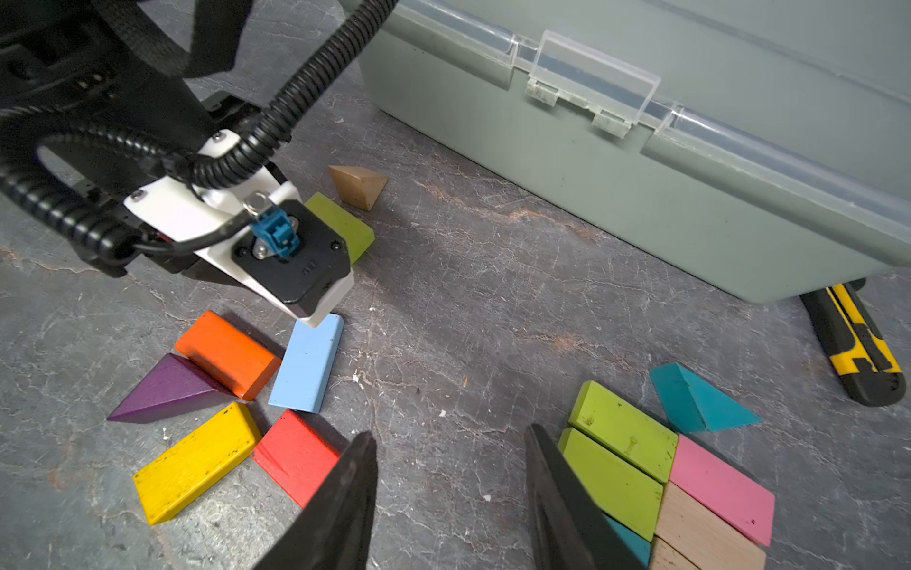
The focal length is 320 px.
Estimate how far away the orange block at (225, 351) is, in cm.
21.4
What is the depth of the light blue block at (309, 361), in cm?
21.3
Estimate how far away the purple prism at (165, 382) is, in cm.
19.1
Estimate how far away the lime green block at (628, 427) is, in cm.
20.2
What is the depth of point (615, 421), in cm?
20.6
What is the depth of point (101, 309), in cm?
23.0
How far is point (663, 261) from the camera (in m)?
0.280
